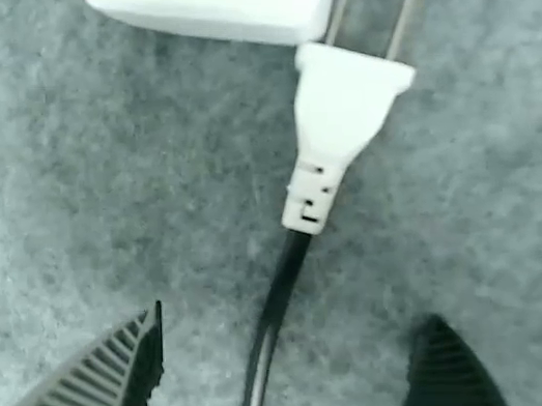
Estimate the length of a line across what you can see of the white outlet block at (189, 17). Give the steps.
True span ≈ 4.8 cm
Edges: (109, 17), (329, 17)
Span in pixels = 329 - 109 = 220 px
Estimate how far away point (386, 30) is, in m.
0.104
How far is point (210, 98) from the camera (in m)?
0.115
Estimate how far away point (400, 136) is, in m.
0.108
